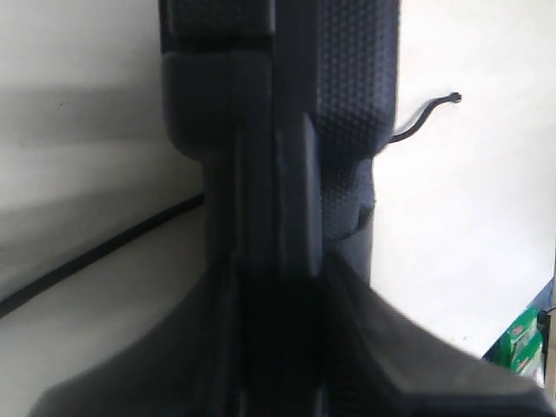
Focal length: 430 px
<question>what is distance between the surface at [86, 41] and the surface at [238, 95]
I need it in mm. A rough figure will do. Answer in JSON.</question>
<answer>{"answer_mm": 109}</answer>
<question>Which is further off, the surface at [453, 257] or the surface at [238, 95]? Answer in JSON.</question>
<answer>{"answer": "surface at [453, 257]"}</answer>
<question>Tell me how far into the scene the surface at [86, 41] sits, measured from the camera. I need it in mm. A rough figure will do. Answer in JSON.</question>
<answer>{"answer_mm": 178}</answer>
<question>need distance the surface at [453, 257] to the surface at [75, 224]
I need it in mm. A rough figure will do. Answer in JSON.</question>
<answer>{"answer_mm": 488}</answer>
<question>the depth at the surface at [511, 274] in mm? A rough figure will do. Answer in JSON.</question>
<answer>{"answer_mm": 683}</answer>
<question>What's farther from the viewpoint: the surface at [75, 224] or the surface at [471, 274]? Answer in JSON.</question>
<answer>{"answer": "surface at [471, 274]"}</answer>
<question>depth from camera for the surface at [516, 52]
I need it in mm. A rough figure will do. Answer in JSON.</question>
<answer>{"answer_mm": 637}</answer>
